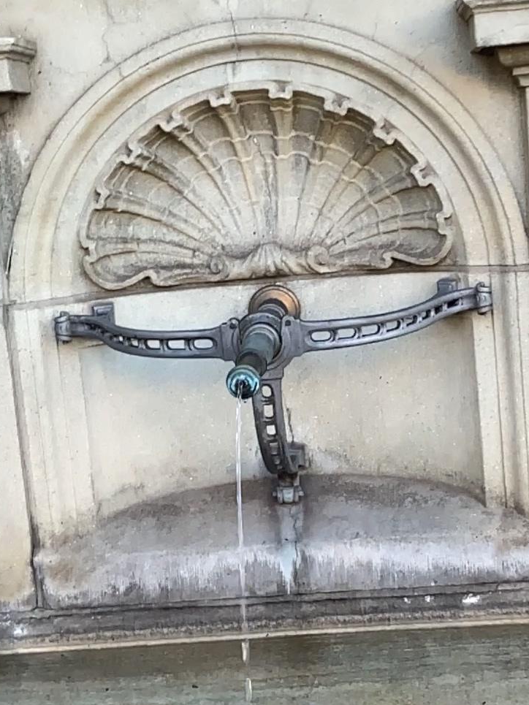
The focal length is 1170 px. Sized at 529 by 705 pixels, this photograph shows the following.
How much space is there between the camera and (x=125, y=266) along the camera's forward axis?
6.90 feet

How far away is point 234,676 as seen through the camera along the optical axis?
2.15 meters

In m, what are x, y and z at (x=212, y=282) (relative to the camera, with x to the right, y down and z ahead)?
(-0.09, -0.13, 2.13)

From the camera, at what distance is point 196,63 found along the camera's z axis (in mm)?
1954

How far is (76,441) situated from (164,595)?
0.32 metres

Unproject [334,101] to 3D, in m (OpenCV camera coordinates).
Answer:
(0.12, -0.43, 1.96)

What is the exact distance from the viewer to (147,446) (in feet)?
7.08

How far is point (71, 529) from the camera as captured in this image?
2145 mm

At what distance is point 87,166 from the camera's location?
2015 mm

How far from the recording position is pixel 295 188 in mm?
2080

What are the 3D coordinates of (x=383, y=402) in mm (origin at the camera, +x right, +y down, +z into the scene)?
(216, 92, 2125)

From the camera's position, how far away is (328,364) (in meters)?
2.14

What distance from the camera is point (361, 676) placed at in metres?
2.10
